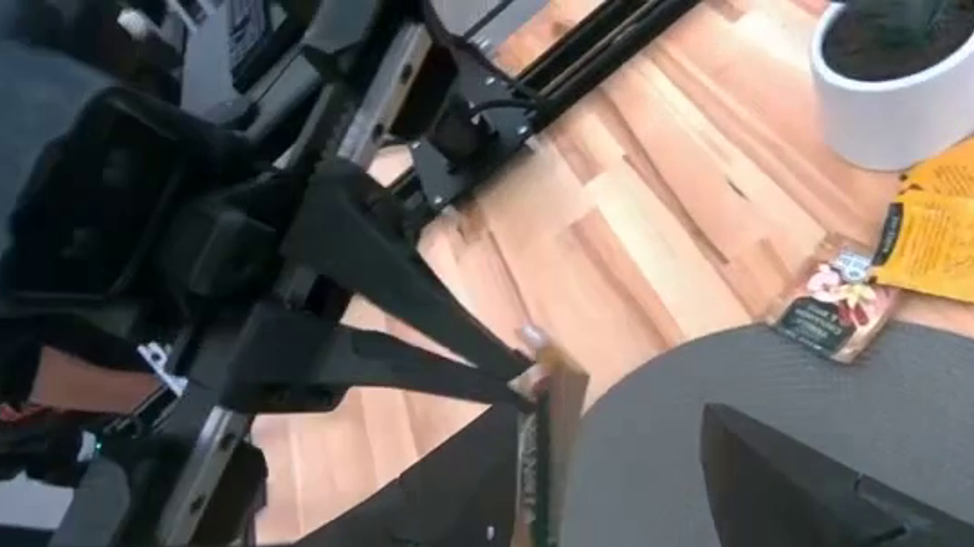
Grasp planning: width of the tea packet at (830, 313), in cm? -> 6.3 centimetres
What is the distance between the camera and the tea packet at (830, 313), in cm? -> 34.9 centimetres
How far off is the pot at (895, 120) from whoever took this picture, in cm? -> 33.6 centimetres
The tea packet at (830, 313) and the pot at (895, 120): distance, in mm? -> 117 millimetres
